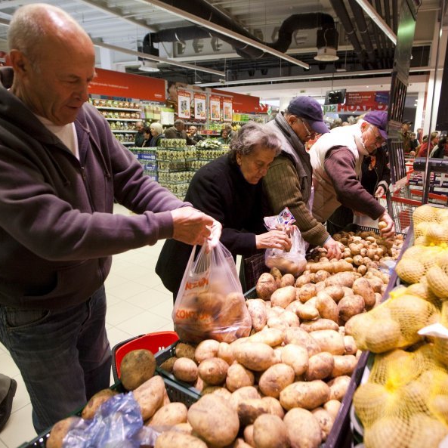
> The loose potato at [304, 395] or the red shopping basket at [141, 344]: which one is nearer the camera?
the loose potato
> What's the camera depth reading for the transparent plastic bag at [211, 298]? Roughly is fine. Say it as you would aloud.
one hundred fourteen centimetres
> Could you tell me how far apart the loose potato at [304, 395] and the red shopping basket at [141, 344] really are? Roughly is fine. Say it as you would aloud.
ninety centimetres
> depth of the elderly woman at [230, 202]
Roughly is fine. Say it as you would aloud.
one hundred fifty-seven centimetres
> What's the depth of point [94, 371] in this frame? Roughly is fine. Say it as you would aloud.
one hundred thirty-five centimetres
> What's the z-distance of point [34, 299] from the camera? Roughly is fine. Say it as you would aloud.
one hundred six centimetres
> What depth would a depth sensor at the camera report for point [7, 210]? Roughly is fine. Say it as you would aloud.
eighty-nine centimetres
